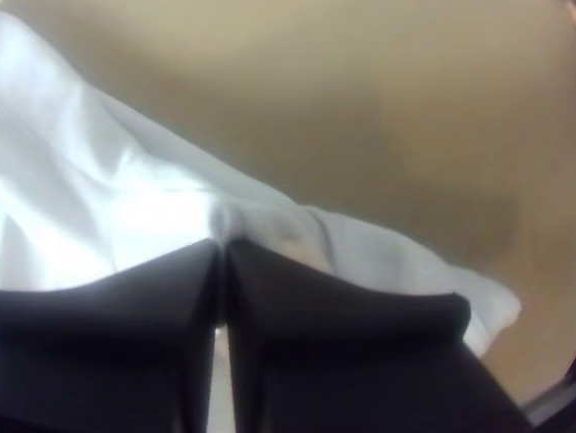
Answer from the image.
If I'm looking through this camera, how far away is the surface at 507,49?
16.8 cm
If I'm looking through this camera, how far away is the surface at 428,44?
17.7 cm
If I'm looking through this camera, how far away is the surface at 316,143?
18.8 cm
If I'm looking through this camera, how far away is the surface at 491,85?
17.0 cm
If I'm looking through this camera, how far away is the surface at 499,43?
16.9 cm
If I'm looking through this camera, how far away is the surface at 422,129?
17.8 cm
